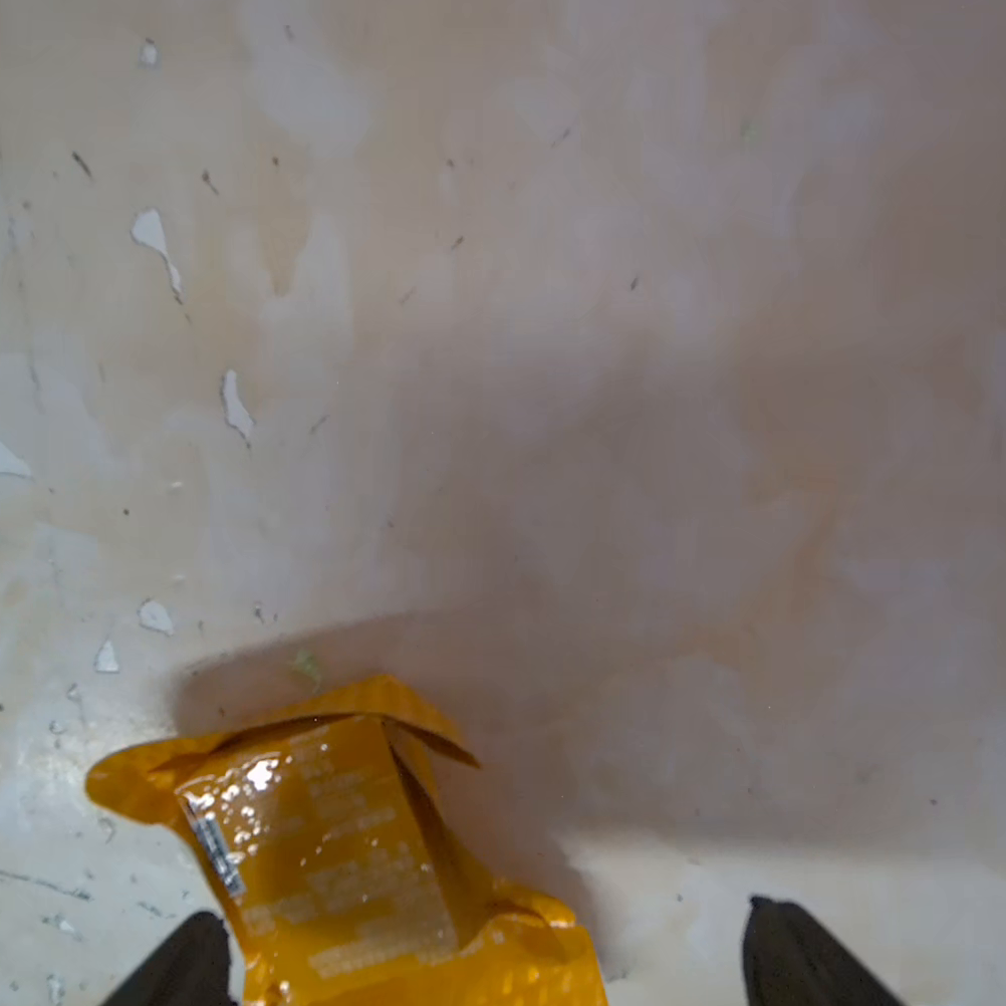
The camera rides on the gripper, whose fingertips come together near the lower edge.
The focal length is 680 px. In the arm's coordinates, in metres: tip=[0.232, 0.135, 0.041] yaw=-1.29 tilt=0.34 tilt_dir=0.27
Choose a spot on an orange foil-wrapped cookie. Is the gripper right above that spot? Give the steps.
Orange foil-wrapped cookie: at (425, 1003)
Going straight down, the gripper lands at: (495, 820)
Error right in the image ≈ -0.012 m
Error up in the image ≈ -0.024 m
Image right, in the arm's axes = (cos(yaw), sin(yaw)) = (cos(-1.29), sin(-1.29)) = (0.277, -0.961)
Image up, in the arm's axes = (-sin(yaw), cos(yaw)) = (0.961, 0.277)
Move = error right × image right + error up × image up = -0.012 × (0.277, -0.961) + (-0.024) × (0.961, 0.277) = (-0.026, 0.005) m
New position = tip + move = (0.232, 0.135) + (-0.026, 0.005) = (0.206, 0.140) m
Length of the move = √((-0.026)² + 0.005²) = 0.026 m
Lined up (within 0.02 m)? 0.026 ≥ 0.02, so no
